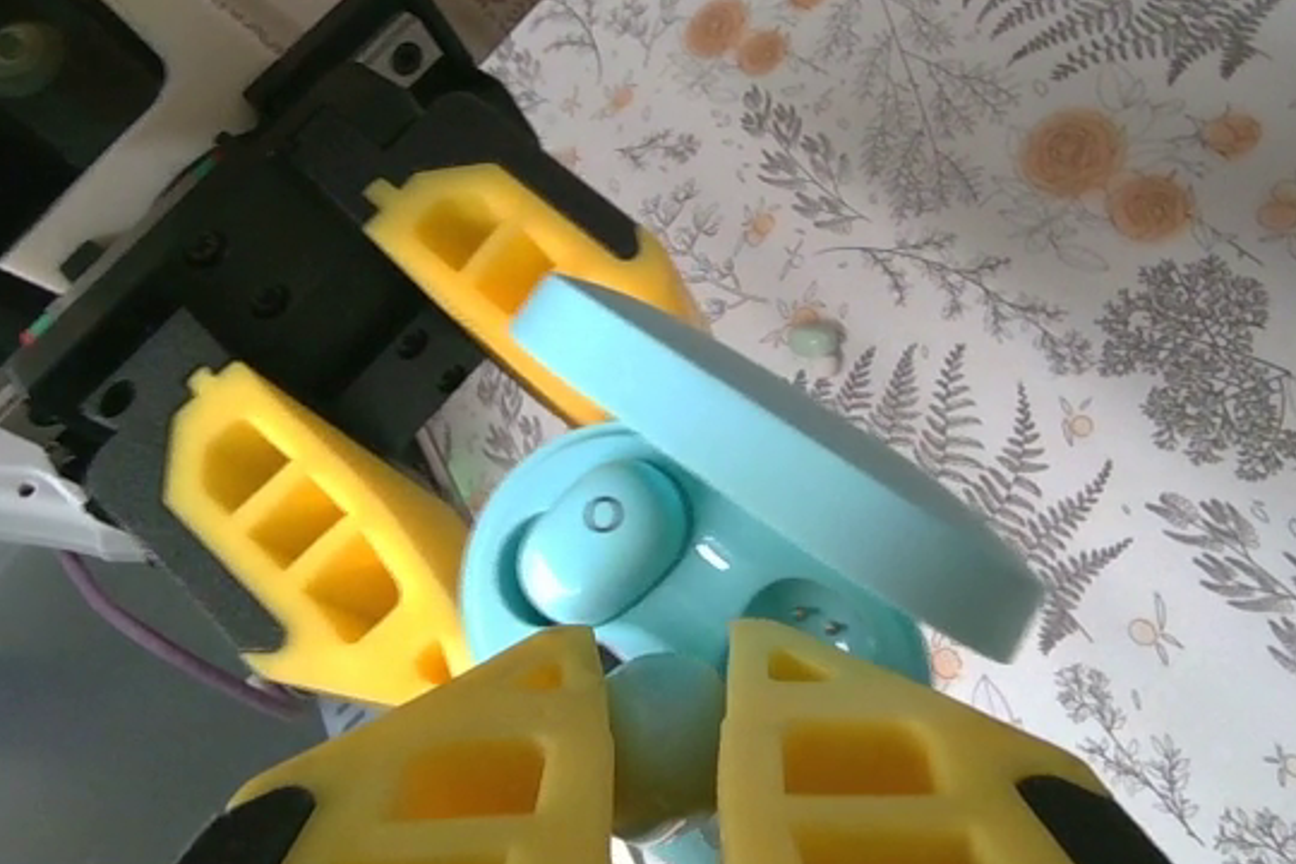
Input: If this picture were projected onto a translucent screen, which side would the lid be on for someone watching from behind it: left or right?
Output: left
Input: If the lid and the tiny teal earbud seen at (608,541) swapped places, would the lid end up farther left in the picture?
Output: yes
